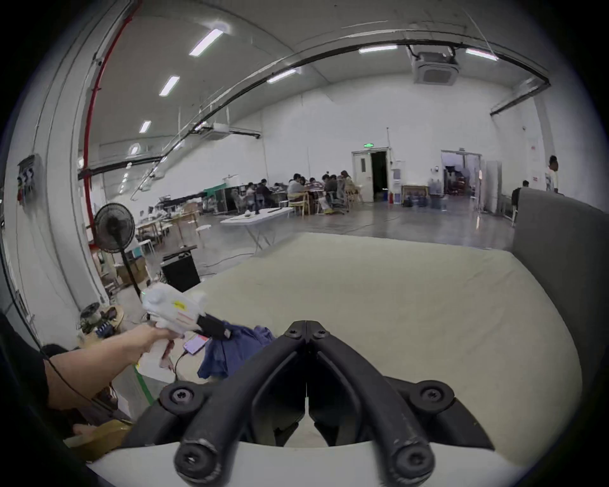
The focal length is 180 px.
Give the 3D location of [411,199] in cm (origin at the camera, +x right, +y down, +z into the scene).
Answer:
(362.5, -147.9, 529.3)

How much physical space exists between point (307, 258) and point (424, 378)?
929 millimetres

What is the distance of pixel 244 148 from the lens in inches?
323.60

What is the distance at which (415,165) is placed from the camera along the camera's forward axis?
531.5 centimetres

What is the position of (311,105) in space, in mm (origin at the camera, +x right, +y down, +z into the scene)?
(273, -5901, 6211)

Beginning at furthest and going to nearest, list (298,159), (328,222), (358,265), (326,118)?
(298,159)
(326,118)
(328,222)
(358,265)

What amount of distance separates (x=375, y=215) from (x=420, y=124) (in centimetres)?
421.6

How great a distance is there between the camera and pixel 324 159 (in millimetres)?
6936

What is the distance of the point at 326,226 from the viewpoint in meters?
3.797

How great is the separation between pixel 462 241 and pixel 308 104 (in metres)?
7.576

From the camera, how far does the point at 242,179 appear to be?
30.373ft

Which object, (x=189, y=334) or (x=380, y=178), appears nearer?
(x=189, y=334)

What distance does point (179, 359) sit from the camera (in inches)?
17.38

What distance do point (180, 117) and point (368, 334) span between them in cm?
893.5

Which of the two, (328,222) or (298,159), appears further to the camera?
(298,159)

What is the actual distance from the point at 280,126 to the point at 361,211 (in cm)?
569.7

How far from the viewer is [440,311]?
0.533 m

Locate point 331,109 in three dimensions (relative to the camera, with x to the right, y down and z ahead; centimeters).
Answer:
(109.3, -542.5, 593.9)

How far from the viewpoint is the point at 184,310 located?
0.278 metres

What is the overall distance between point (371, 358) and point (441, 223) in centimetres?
419.0

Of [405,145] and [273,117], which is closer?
[405,145]

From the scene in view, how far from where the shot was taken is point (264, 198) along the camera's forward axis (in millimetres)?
6014

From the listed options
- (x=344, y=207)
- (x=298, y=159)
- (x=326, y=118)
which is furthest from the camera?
(x=298, y=159)
